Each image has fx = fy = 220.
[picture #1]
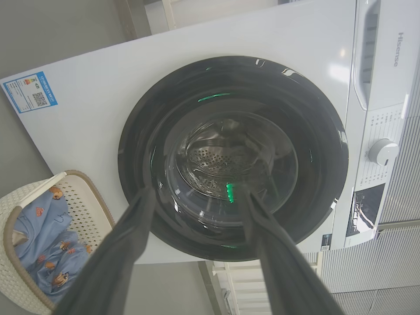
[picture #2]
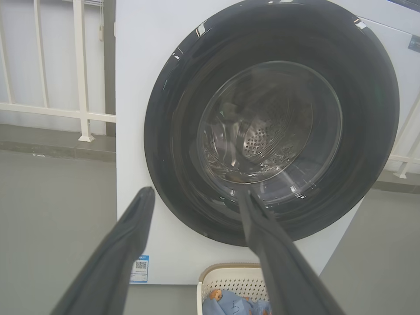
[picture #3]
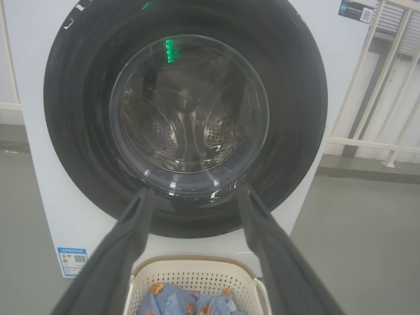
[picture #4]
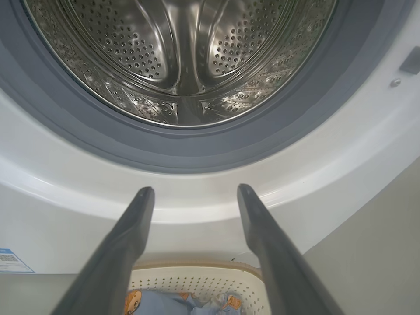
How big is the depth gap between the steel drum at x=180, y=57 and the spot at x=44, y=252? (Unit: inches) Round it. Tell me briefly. Looks like 5 inches.
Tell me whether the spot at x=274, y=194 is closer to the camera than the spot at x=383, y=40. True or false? false
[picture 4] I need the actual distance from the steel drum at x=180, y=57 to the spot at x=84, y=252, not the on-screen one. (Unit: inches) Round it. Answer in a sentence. I'd say 16 inches.
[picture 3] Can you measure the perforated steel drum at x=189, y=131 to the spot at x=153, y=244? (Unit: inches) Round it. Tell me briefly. Just about 11 inches.
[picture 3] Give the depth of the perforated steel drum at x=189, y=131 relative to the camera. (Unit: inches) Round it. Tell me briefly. 17 inches.
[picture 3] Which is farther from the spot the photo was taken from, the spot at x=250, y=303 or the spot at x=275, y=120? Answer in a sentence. I think the spot at x=250, y=303.
